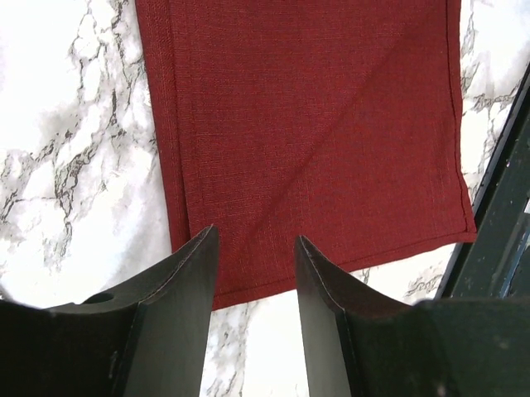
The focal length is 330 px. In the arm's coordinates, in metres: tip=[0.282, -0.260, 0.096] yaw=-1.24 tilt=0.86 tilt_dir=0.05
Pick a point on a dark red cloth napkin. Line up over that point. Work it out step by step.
Dark red cloth napkin: at (308, 116)
Going straight down, the gripper lands at: (225, 224)
Gap right in the picture ≈ 0.061 m
Gap up in the picture ≈ 0.075 m
Picture right, in the arm's axes = (cos(yaw), sin(yaw)) = (cos(-1.24), sin(-1.24)) = (0.325, -0.946)
Picture up, in the arm's axes = (-sin(yaw), cos(yaw)) = (0.946, 0.325)
Move = gap right × picture right + gap up × picture up = 0.061 × (0.325, -0.946) + 0.075 × (0.946, 0.325) = (0.091, -0.033) m
Target = tip + move = (0.282, -0.260) + (0.091, -0.033) = (0.373, -0.293) m
Length of the move = √(0.091² + (-0.033)²) = 0.097 m
Lined up before moving (within 0.02 m)? 0.097 ≥ 0.02, so no
